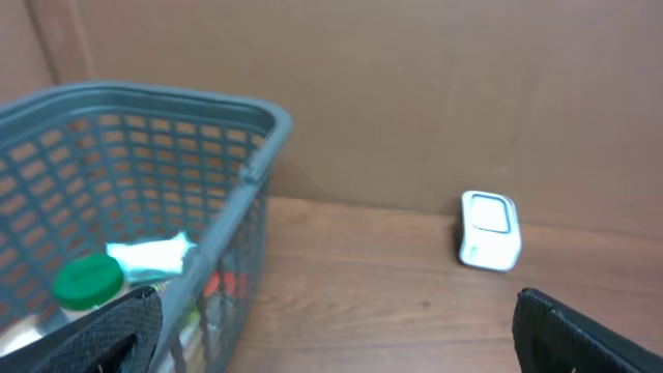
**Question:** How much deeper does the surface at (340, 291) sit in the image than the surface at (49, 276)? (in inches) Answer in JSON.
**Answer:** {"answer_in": 5.3}

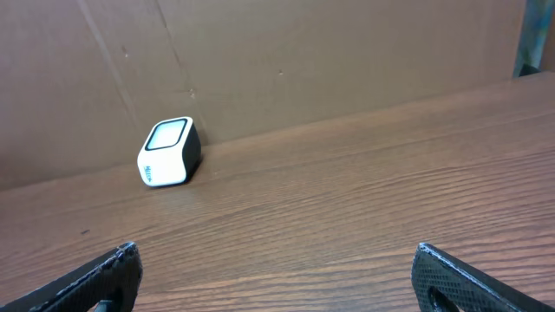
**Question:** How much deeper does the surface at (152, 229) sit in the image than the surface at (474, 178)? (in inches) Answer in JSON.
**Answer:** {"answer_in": 2.6}

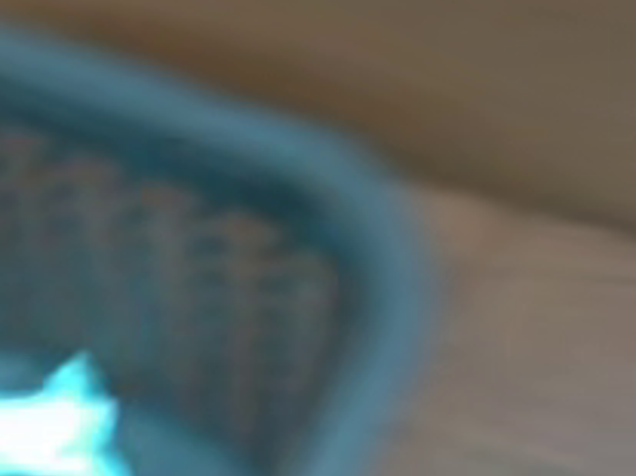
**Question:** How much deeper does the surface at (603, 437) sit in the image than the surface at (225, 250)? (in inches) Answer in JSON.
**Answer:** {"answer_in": 7.4}

